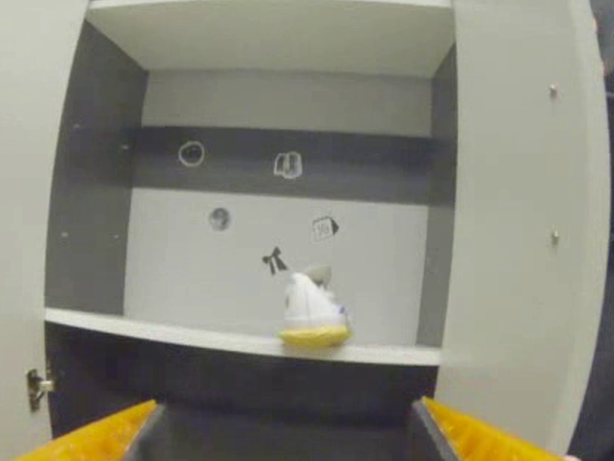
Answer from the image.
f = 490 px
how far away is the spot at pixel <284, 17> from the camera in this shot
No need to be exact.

The camera is 23 in from the spot at pixel <284, 17>.

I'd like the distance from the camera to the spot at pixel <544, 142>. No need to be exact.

Roughly 11 in from the viewpoint.

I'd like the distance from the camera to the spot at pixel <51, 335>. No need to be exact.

Around 20 in.

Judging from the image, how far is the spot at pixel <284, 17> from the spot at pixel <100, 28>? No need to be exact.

Around 11 in.

